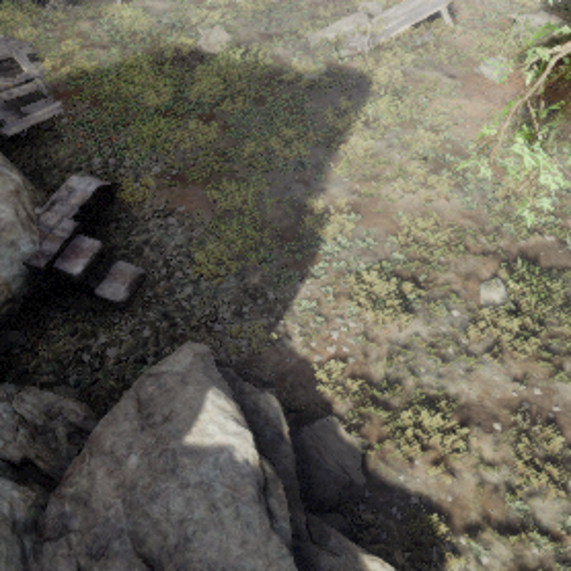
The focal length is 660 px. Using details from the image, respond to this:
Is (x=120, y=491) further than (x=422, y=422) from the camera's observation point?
No

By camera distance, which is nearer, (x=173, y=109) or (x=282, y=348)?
(x=282, y=348)

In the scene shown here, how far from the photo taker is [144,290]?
12.2m

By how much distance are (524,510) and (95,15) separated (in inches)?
675

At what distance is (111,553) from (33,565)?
88 centimetres

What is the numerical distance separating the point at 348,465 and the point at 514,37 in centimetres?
1141

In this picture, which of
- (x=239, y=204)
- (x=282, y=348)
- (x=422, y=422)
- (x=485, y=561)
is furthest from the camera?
(x=239, y=204)

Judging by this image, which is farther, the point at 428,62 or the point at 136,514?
the point at 428,62

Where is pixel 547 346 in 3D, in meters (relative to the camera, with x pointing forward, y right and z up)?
(11.56, 3.83, -0.77)

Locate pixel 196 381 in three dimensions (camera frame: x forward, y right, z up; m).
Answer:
(9.46, -1.28, -1.27)

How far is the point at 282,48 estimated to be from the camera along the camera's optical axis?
57.6ft

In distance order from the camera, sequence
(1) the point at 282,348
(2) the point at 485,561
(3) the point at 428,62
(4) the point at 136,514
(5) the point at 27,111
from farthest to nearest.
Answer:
(3) the point at 428,62, (5) the point at 27,111, (1) the point at 282,348, (2) the point at 485,561, (4) the point at 136,514

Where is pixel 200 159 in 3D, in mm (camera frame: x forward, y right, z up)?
(14580, -1912, 2847)

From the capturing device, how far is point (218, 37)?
1774 cm

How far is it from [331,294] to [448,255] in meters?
2.26

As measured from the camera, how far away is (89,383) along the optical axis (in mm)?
10991

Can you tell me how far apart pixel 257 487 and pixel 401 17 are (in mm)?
13587

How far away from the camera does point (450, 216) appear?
1336cm

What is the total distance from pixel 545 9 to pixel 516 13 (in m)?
0.76

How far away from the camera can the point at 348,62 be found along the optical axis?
16.9m

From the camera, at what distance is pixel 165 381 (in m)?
9.57

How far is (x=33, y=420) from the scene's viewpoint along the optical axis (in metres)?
9.48

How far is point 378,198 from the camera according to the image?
13.7m
